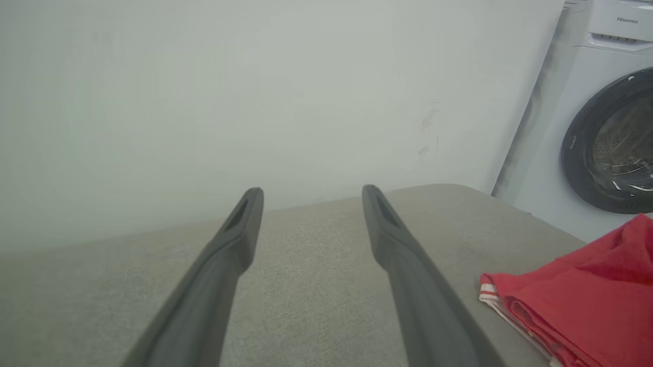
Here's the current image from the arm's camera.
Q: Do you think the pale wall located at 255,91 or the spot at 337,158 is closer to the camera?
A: pale wall located at 255,91
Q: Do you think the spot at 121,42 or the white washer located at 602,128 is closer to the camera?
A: spot at 121,42
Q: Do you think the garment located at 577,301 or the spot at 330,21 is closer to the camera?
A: garment located at 577,301
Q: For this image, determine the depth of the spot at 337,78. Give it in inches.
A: 21.9
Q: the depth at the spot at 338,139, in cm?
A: 61.8
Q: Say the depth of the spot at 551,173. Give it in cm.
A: 87.5
